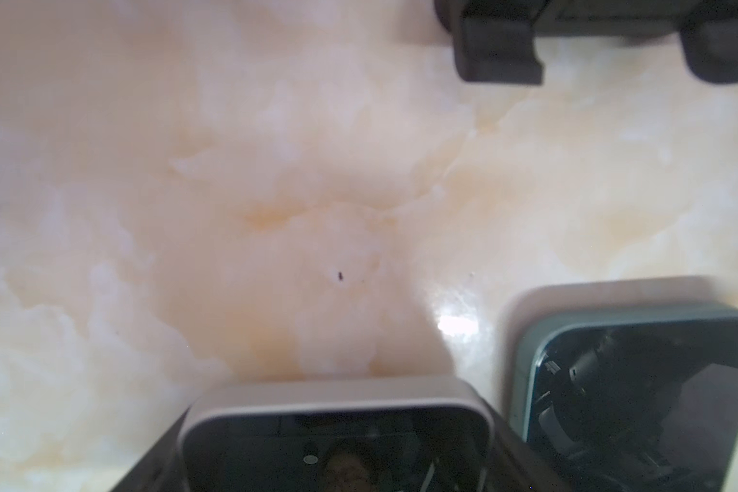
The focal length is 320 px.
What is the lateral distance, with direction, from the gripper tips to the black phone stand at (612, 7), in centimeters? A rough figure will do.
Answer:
Right 6 cm
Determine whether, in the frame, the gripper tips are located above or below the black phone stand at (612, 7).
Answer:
Below
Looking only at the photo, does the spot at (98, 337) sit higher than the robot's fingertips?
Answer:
Yes
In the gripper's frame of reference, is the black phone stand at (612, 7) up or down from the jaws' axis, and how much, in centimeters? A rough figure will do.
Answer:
Up 10 cm
